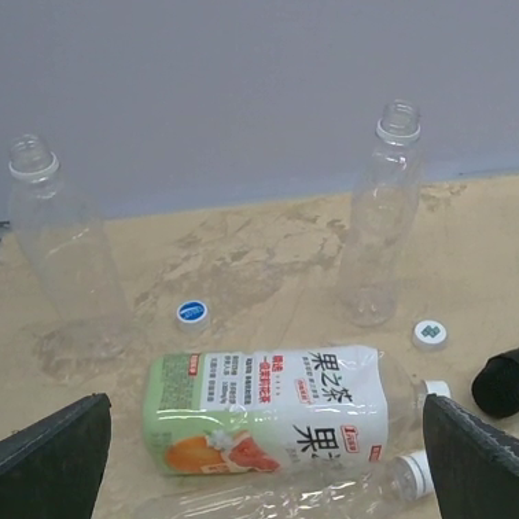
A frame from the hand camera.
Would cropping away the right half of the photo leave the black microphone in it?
No

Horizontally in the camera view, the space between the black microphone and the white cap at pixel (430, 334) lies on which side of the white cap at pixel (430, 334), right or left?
Right

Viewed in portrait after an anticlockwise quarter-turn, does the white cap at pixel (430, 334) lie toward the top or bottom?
Top

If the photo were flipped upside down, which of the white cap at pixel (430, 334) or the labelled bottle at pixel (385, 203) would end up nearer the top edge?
The white cap

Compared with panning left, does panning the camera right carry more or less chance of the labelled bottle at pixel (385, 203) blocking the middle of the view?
More

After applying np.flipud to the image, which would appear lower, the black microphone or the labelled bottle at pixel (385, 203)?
The labelled bottle

